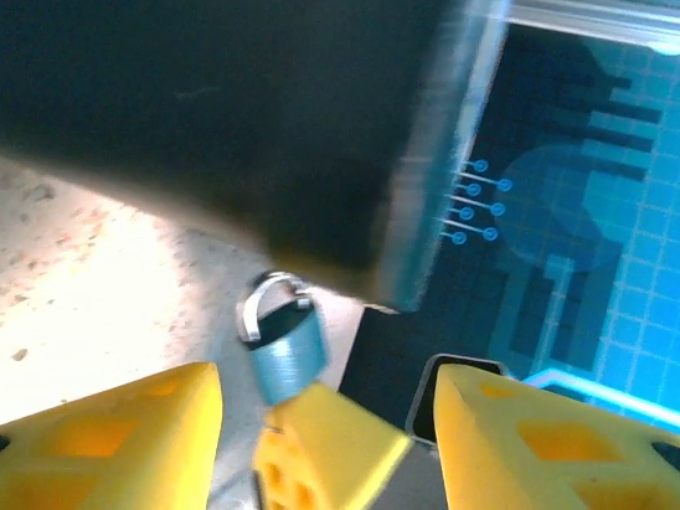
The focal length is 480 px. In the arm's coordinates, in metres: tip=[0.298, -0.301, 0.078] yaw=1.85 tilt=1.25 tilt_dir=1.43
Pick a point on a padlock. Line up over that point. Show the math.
Padlock: at (283, 336)
Spot straight below the gripper: (56, 286)
Error right in the picture ≈ 0.020 m
Error up in the picture ≈ -0.030 m
Picture right, in the arm's axes = (cos(yaw), sin(yaw)) = (cos(1.85), sin(1.85)) = (-0.276, 0.961)
Picture up, in the arm's axes = (-sin(yaw), cos(yaw)) = (-0.961, -0.276)
Move = error right · picture right + error up · picture up = 0.020 · (-0.276, 0.961) + (-0.030) · (-0.961, -0.276) = (0.023, 0.028) m
Goal = tip + move = (0.298, -0.301) + (0.023, 0.028) = (0.321, -0.273) m
Distance to move = √(0.023² + 0.028²) = 0.036 m
Already lined up (within 0.02 m)? 0.036 ≥ 0.02, so no
